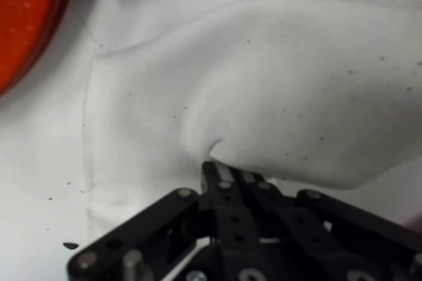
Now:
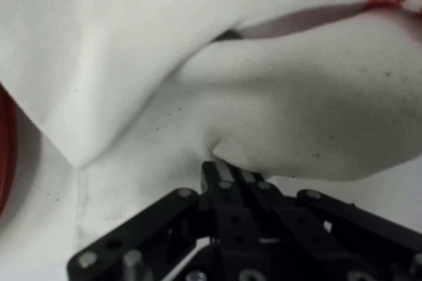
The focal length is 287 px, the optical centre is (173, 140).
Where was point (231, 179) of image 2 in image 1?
on the gripper
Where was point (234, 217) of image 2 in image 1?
on the gripper
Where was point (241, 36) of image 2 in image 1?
out of view
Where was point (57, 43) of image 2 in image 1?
out of view
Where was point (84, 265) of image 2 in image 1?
on the gripper
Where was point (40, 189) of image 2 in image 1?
[92, 37]
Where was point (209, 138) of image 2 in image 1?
moved
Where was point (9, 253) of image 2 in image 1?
[42, 116]
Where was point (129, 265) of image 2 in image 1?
on the gripper
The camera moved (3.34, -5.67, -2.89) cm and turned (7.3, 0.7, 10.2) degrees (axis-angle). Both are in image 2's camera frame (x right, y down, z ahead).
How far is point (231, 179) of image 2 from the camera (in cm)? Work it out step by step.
Match in image 1: it moves with the camera, so can't triangulate
Depth ≈ 13.9 cm
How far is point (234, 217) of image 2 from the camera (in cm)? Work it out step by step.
Match in image 1: it moves with the camera, so can't triangulate
Depth ≈ 10.0 cm
